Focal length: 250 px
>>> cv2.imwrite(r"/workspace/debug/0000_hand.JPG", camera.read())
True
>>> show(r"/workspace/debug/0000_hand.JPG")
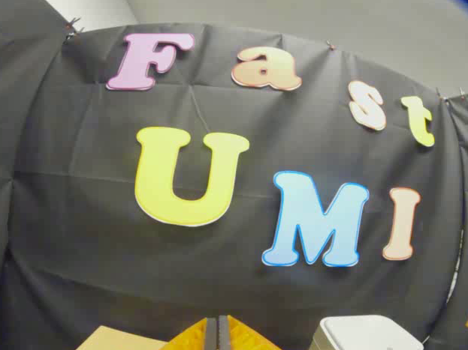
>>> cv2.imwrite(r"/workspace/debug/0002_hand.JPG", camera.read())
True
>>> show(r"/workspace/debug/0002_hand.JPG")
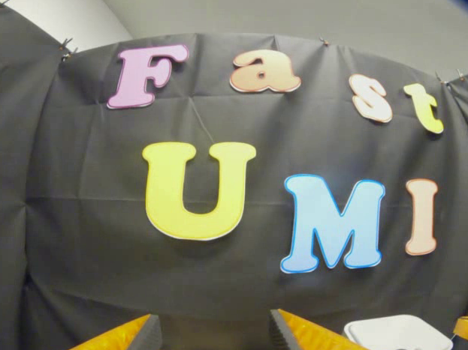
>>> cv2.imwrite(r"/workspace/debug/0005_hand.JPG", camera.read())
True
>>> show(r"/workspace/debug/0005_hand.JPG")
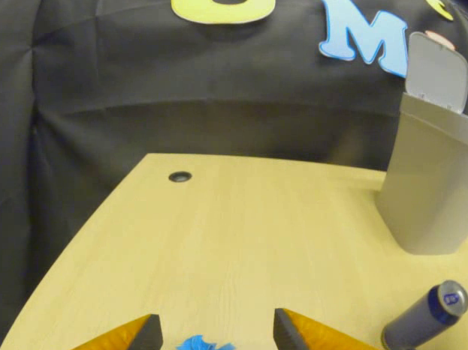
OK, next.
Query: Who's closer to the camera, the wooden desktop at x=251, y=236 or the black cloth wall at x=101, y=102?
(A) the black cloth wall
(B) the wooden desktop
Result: B
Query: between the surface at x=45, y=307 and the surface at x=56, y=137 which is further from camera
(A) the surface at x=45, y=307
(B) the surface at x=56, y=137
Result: B
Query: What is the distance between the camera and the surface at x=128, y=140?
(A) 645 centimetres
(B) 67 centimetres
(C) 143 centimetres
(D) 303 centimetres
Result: B
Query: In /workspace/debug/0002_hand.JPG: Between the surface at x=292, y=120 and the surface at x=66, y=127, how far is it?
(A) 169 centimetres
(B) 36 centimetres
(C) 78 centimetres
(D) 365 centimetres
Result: C
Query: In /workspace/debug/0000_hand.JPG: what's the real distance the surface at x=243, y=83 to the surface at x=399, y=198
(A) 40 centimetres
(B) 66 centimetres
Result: B
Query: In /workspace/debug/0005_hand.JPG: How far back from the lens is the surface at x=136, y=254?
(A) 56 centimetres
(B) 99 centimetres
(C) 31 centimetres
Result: C
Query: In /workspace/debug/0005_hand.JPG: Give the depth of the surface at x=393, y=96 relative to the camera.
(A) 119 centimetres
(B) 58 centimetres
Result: B
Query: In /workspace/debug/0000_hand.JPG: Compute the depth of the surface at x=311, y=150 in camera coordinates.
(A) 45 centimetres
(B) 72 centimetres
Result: B
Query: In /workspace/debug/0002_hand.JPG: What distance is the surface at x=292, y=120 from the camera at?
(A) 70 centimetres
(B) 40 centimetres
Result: A
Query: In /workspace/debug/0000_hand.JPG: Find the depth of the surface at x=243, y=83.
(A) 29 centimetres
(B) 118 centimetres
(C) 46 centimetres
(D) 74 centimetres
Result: D
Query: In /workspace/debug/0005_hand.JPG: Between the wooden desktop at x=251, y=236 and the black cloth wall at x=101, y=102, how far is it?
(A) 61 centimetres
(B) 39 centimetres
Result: A
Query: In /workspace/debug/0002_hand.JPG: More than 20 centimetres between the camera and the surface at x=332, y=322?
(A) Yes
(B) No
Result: A
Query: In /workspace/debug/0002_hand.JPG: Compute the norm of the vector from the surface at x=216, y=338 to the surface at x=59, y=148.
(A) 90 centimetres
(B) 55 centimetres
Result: A
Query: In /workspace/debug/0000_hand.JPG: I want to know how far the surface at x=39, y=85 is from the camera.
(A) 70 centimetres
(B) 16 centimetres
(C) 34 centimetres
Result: A
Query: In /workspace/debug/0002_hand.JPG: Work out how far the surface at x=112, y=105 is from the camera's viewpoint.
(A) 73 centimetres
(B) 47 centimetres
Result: A
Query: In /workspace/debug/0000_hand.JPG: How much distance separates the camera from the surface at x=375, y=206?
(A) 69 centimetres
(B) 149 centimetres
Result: A
